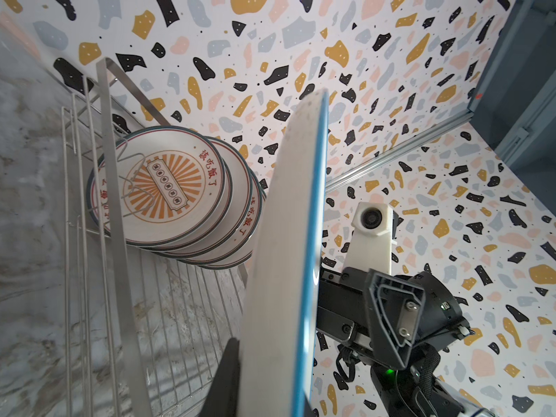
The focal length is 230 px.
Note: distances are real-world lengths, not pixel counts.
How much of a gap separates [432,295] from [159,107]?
542mm

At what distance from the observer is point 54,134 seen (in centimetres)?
28.1

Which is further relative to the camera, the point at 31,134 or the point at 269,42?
the point at 269,42

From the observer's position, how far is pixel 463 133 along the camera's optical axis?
2.984 feet

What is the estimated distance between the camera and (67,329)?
19.7 cm

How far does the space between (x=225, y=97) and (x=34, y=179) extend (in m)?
0.377

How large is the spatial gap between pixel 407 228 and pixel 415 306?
2.265 ft

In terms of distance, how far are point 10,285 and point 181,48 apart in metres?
0.410

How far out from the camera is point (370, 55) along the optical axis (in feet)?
1.934

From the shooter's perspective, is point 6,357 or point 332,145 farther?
point 332,145

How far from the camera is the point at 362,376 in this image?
0.665 metres

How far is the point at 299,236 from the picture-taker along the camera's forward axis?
0.070 metres

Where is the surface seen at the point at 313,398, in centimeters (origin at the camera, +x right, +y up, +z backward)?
(10.0, -50.9, -66.4)

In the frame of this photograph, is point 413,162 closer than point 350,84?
No

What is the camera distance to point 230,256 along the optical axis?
380 millimetres

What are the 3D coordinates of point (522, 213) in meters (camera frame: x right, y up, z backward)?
(0.714, -0.015, -0.771)

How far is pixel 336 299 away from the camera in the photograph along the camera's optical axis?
246mm
